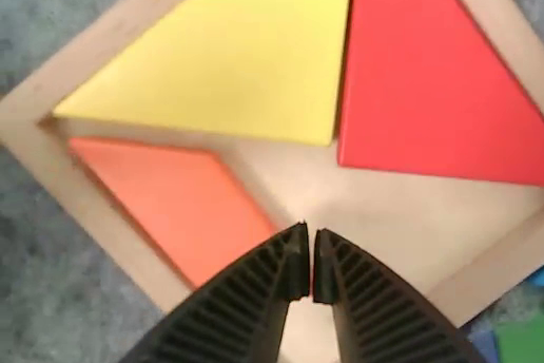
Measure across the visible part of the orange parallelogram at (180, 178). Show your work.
Actual size ~ 2.6 cm
Edges: (134, 219), (210, 153)
Apparent size = sqrt((210 - 134)**2 + (219 - 153)**2) = 101 px
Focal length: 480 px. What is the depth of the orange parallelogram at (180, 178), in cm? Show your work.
Depth = focal length * actual size / apparent size = 480 * 2.6 / 101 = 12.4 cm
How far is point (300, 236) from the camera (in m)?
0.115
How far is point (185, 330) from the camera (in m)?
0.090
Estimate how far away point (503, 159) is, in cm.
12.5
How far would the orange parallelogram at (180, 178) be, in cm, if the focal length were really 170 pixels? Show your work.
Depth = focal length * actual size / apparent size = 170 * 2.6 / 101 = 4.4 cm
